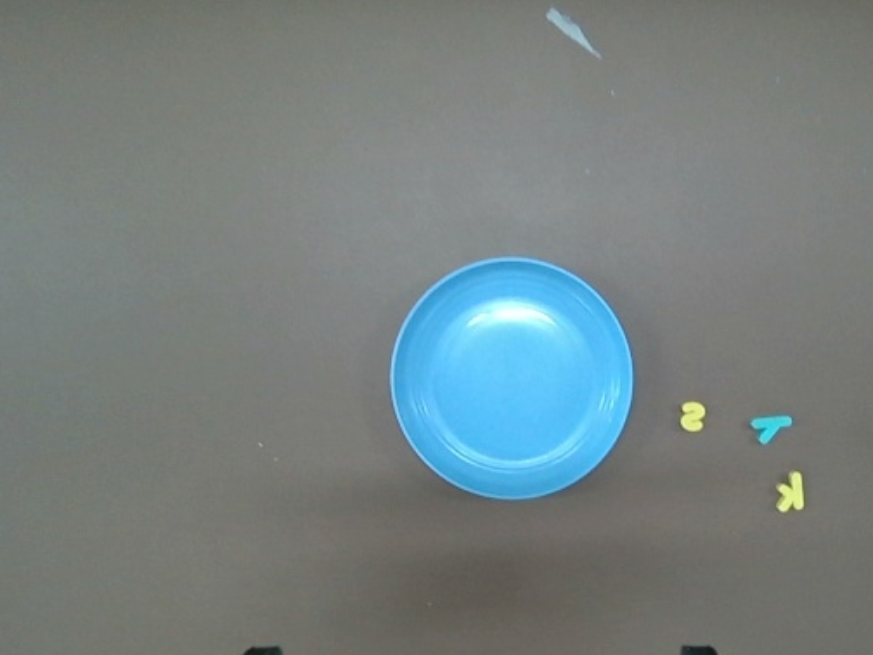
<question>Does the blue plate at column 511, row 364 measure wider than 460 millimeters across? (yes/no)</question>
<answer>No.</answer>
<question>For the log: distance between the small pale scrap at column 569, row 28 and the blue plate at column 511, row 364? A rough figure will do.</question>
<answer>277 millimeters.</answer>
